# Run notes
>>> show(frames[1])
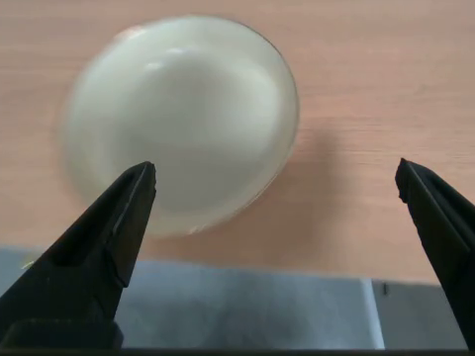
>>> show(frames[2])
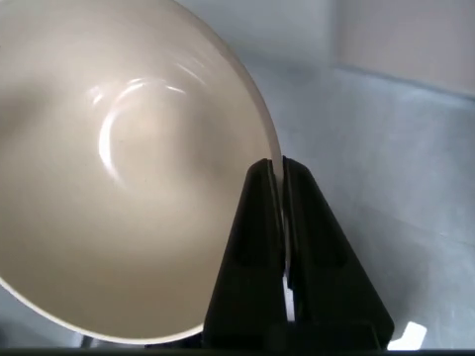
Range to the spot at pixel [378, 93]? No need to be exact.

65 centimeters

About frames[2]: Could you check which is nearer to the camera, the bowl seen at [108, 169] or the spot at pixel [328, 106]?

The bowl seen at [108, 169]

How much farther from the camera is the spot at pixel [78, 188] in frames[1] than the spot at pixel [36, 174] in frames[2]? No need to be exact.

4 centimeters

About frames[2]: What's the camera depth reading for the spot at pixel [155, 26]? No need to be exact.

14 centimeters

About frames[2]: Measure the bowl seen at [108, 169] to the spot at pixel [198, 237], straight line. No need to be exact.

7 centimeters

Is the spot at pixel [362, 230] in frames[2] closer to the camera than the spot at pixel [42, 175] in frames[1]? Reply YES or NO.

NO

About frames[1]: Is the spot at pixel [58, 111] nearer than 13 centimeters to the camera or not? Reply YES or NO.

NO

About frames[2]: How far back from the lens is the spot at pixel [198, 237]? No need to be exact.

18 centimeters

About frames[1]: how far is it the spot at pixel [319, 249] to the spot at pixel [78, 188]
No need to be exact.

16 centimeters

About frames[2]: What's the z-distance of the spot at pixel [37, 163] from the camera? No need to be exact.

18 centimeters

